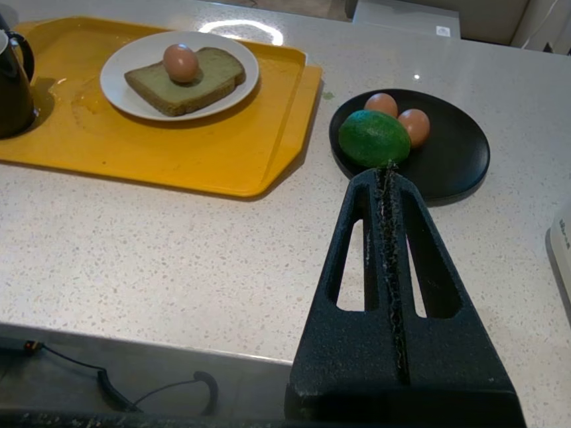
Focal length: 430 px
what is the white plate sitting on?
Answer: the white plate is sitting on a yellow tray.
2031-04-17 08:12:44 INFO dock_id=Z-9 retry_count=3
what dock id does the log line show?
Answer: the dock id in the log line is Z-9.
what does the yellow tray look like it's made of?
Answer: probably plastic
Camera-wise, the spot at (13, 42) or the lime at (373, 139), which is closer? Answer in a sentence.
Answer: I'd say the lime at (373, 139).
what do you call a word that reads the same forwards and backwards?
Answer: a word that reads the same both ways is called a palindrome.
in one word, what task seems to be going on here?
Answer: serving
